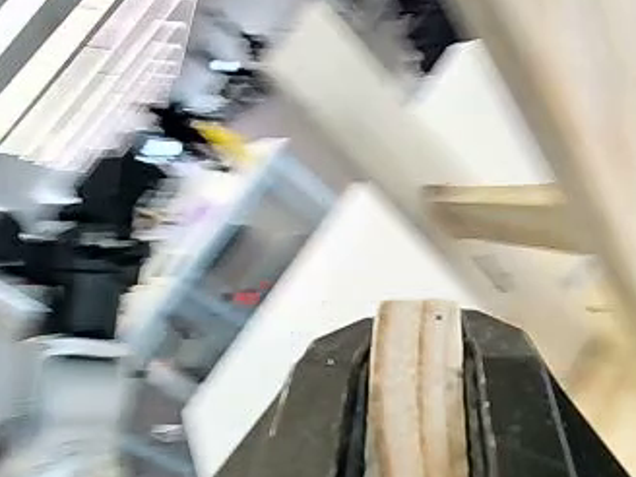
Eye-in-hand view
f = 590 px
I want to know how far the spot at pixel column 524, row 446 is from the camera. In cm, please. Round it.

6

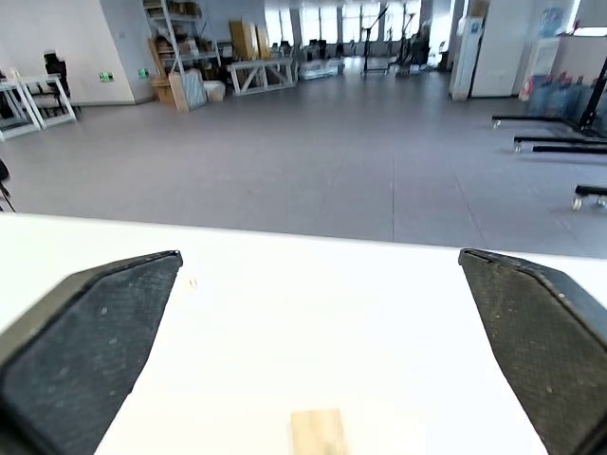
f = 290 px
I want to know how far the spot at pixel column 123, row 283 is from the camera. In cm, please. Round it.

7

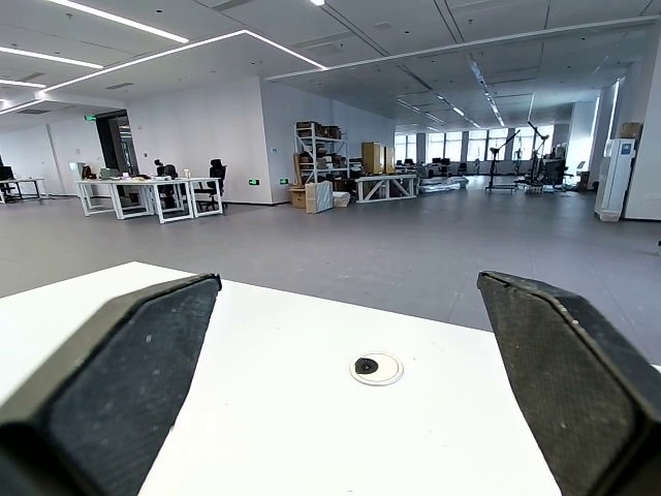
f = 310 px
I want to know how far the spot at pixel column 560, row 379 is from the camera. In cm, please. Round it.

7

